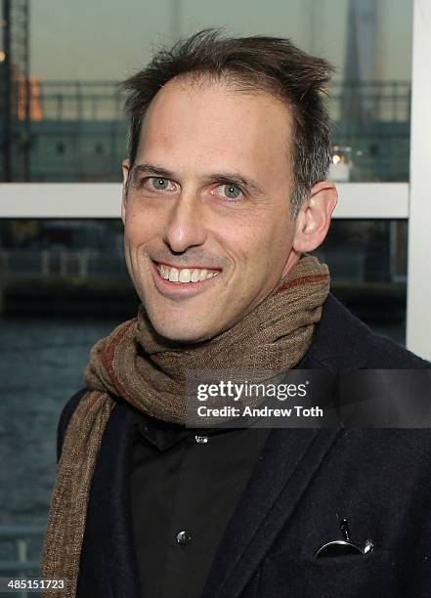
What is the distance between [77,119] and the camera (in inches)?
92.4

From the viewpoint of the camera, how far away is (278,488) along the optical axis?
1.54 meters

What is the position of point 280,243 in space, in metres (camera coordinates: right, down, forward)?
(0.10, -0.09, 1.59)

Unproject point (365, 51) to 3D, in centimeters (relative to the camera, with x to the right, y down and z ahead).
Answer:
(35, -57, 228)

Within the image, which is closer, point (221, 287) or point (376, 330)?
point (221, 287)

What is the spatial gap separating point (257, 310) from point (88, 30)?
103 cm

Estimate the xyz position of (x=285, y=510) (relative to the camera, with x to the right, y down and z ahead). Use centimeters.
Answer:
(11, 33, 152)

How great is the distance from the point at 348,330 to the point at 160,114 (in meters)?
0.48

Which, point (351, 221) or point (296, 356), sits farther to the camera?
point (351, 221)

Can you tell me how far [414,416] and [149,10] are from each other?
123 centimetres

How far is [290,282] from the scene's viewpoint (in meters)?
1.66

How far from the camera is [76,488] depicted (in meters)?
1.86

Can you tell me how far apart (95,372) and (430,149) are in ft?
2.86

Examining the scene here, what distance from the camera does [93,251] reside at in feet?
8.04

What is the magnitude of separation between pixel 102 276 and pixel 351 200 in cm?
68

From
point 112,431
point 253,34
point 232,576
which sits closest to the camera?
point 232,576

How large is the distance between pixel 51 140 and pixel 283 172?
3.15ft

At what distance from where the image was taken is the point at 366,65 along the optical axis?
229 cm

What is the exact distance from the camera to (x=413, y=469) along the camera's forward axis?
4.95 ft

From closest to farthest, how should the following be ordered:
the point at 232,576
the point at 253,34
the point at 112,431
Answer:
the point at 232,576 < the point at 112,431 < the point at 253,34

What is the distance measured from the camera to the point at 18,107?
7.76 feet

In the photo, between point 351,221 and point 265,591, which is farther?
point 351,221

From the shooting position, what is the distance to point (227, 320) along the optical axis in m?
1.56
